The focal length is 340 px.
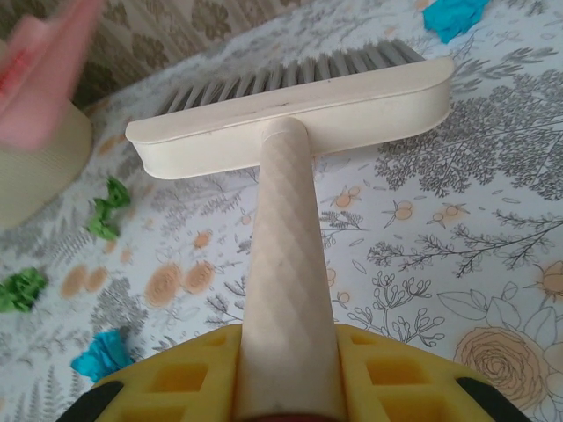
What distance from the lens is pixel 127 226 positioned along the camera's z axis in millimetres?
390

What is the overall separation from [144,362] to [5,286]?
0.435m

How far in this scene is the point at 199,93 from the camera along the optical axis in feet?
0.643

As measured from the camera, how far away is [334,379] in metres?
0.071

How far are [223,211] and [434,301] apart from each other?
0.656 ft

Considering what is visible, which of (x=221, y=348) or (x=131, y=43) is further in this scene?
(x=131, y=43)

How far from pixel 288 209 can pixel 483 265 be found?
5.84 inches

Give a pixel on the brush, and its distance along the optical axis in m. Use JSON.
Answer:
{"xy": [291, 113], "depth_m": 0.148}

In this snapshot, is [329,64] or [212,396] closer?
[212,396]

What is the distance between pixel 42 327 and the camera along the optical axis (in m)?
0.368

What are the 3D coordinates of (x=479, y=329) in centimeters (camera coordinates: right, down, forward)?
(10.4, 6.3, 18.0)

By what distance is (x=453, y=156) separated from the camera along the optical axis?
0.787ft

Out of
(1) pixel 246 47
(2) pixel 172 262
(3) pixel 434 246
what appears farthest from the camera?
(1) pixel 246 47

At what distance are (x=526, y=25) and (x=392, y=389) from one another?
0.322 metres

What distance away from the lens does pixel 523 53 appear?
0.841 ft

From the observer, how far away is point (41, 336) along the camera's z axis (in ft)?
1.186

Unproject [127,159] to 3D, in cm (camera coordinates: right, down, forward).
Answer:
(-21.9, -7.2, 47.8)

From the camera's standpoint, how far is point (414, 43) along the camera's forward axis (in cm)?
31.9
